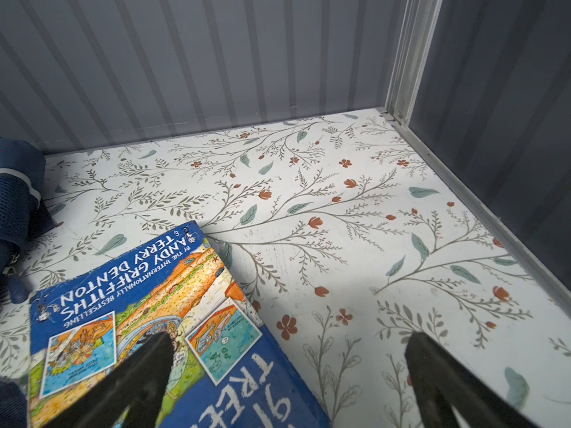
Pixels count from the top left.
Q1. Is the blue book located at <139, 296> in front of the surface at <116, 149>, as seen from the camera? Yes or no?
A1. yes

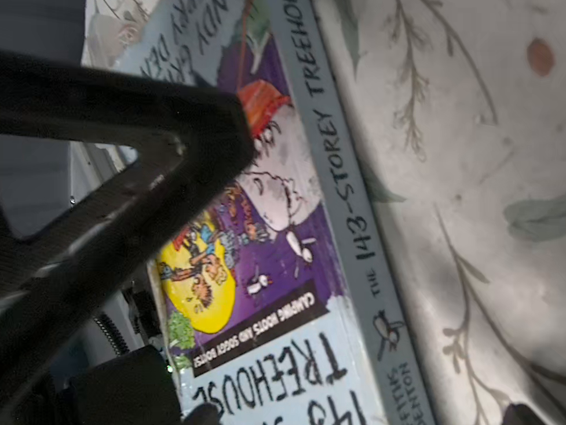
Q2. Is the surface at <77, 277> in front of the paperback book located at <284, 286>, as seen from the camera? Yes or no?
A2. yes

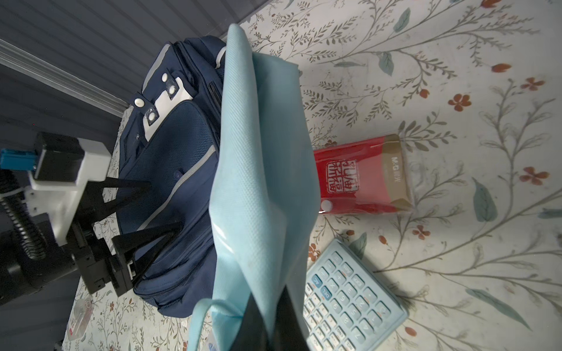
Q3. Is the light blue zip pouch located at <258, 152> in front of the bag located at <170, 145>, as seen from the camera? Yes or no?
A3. yes

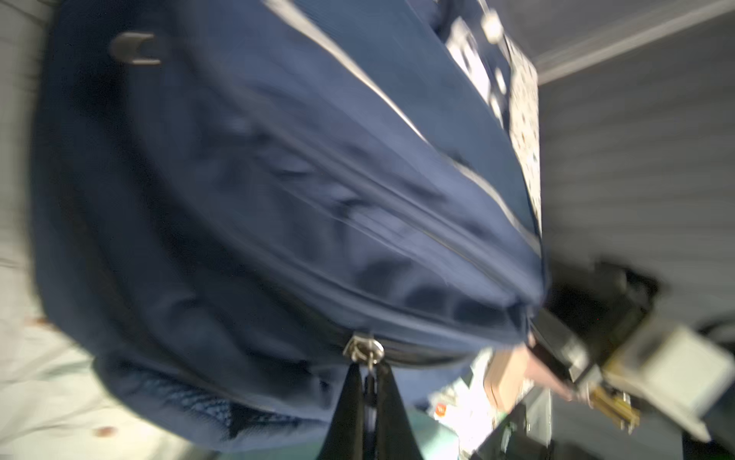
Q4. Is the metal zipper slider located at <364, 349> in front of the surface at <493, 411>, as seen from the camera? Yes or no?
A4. yes

